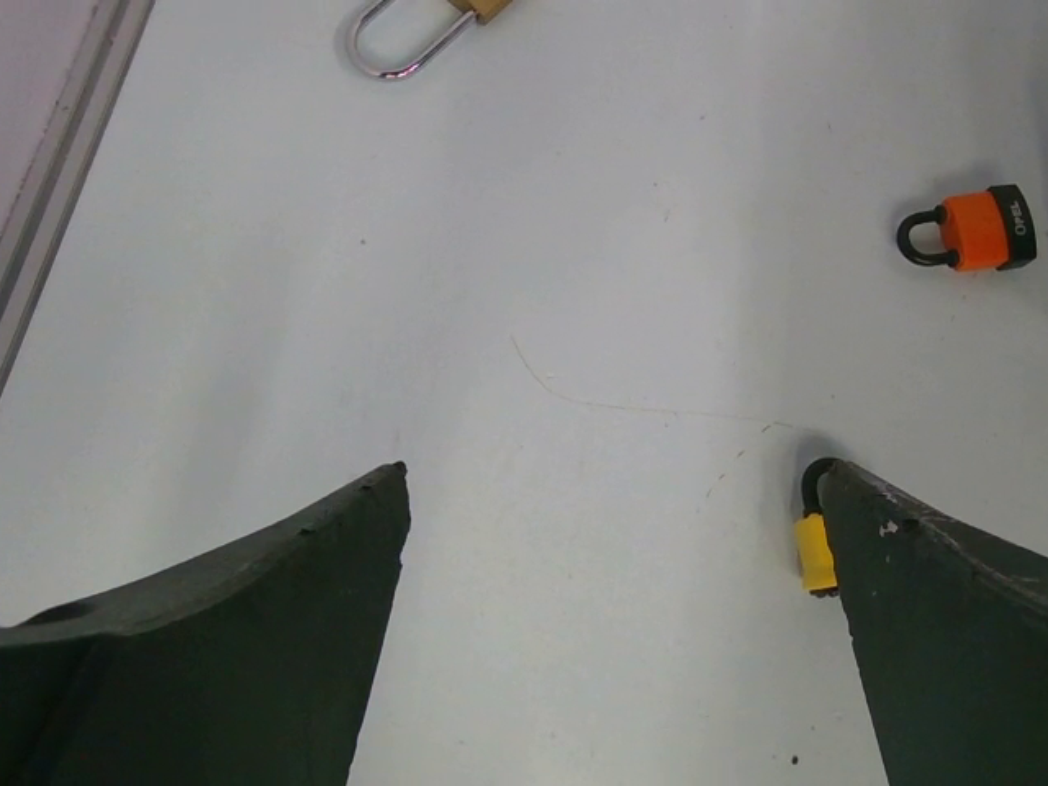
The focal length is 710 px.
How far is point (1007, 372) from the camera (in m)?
0.39
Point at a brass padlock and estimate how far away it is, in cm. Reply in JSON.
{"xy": [402, 72], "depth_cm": 38.5}
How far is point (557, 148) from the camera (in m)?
0.39
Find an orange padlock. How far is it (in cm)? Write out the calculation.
Position in the image: (986, 220)
Endpoints: (903, 253), (1032, 220)
Size in the image = √((1032 − 903)² + (253 − 220)²) = 133 px
Physical size ≈ 7.1 cm
Depth = focal length × physical size / size in the image = 710 × 7.1 / 133 = 37.9 cm
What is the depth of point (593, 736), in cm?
32.6
